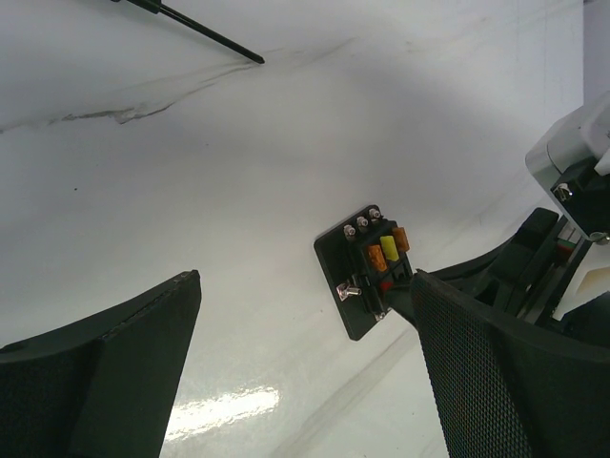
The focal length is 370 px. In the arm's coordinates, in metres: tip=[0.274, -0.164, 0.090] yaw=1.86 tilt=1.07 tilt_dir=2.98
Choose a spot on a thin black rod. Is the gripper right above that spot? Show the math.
Thin black rod: at (193, 26)
Spot straight below the gripper: (204, 265)
Offset right in the image ≈ -0.010 m
Offset up in the image ≈ 0.134 m
Image right, in the arm's axes = (cos(yaw), sin(yaw)) = (cos(1.86), sin(1.86)) = (-0.285, 0.958)
Image up, in the arm's axes = (-sin(yaw), cos(yaw)) = (-0.958, -0.285)
Move = offset right * image right + offset up * image up = -0.010 * (-0.285, 0.958) + 0.134 * (-0.958, -0.285) = (-0.126, -0.048) m
New position = tip + move = (0.274, -0.164) + (-0.126, -0.048) = (0.148, -0.212) m
Distance to move = sqrt((-0.126)^2 + (-0.048)^2) = 0.135 m
Lined up (within 0.02 m)? 0.135 >= 0.02, so no
